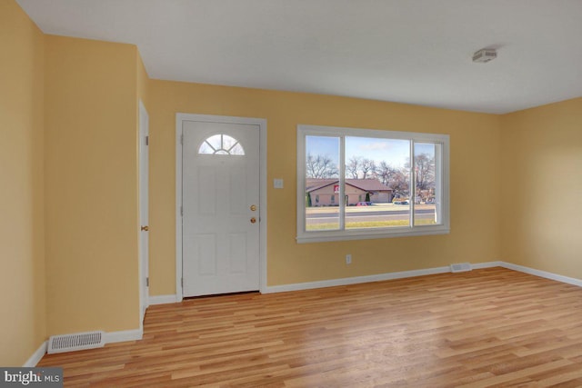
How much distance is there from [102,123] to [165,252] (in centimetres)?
161

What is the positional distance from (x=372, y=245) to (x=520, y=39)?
287 centimetres

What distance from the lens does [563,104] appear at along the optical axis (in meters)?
4.44

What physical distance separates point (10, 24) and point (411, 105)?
4.50 metres

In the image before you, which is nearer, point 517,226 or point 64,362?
point 64,362

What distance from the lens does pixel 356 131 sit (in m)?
4.37

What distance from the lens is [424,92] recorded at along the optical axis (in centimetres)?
402

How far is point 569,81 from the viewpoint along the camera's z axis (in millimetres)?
3596

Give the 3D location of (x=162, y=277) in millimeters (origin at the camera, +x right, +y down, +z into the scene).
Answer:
(-1486, 966, 3611)

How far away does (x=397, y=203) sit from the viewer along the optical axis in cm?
471

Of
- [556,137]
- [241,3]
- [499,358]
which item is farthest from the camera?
[556,137]

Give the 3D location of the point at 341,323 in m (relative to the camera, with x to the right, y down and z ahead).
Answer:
(0.50, 1.28, 3.08)

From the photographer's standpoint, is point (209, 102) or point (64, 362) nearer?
point (64, 362)

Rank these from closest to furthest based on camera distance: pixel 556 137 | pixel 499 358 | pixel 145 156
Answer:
pixel 499 358, pixel 145 156, pixel 556 137

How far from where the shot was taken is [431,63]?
3.08 metres

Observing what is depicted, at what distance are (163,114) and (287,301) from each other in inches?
103

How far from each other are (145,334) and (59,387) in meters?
0.78

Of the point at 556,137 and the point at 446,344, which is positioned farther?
the point at 556,137

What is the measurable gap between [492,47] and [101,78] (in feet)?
11.1

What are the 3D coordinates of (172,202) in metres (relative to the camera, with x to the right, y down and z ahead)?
(-1.38, 0.10, 3.64)

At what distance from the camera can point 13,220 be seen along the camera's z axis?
2070 millimetres

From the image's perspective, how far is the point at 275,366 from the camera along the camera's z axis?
2.35 meters

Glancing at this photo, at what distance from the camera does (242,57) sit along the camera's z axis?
9.71 feet
